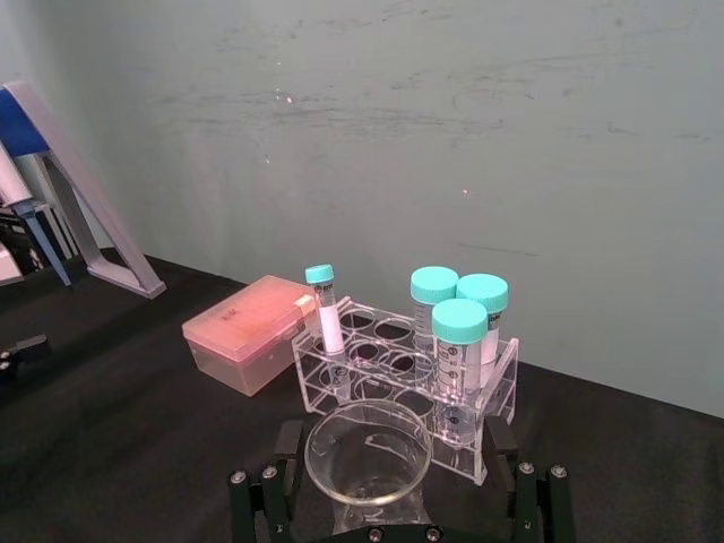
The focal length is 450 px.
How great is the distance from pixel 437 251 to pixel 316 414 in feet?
1.405

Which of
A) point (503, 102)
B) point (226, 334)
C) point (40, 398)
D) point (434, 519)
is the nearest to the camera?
point (434, 519)

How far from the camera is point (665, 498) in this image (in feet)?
0.929

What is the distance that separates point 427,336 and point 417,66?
0.444 m

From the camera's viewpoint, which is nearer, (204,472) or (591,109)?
(204,472)

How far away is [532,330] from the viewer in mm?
705

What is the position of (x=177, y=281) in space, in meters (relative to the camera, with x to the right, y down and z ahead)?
(-0.257, 0.012, 0.621)

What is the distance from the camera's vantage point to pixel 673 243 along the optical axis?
0.539 metres

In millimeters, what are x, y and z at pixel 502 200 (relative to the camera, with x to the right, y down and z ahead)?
(202, -102, 635)

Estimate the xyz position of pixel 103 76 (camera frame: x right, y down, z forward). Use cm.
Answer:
(-60.8, -46.3, 104.0)

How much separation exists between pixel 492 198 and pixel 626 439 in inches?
15.54

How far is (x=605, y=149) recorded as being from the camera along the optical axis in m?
0.535

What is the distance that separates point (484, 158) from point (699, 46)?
9.97 inches

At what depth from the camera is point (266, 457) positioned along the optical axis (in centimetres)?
34.2

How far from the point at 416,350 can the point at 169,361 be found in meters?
0.274

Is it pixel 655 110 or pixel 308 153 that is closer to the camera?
pixel 655 110

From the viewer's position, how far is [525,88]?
554mm

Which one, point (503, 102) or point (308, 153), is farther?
point (308, 153)

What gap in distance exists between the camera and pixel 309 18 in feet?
2.210

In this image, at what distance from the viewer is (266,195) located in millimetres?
907

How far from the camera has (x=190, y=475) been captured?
0.334 metres

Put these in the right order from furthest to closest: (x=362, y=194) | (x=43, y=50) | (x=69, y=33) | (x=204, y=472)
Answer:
(x=43, y=50), (x=69, y=33), (x=362, y=194), (x=204, y=472)

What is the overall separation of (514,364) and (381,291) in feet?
1.737
